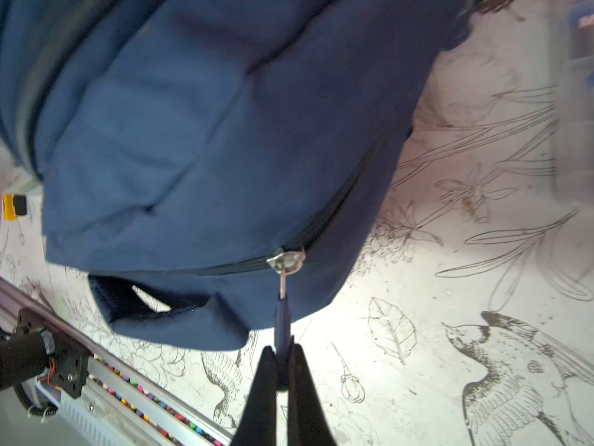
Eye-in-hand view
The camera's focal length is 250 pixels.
The surface at <418, 328> has a depth from the camera of 0.20 m.
Between the surface at <486, 71> and the surface at <88, 139>, the greater distance from the camera belongs to the surface at <486, 71>.
As far as I can tell, the surface at <519, 44> is 0.18 m from the camera.
As far as I can tell, the surface at <527, 300> is 0.18 m from the camera.
Given the surface at <25, 371> and the surface at <361, 312>, the farther one from the lens is the surface at <25, 371>.
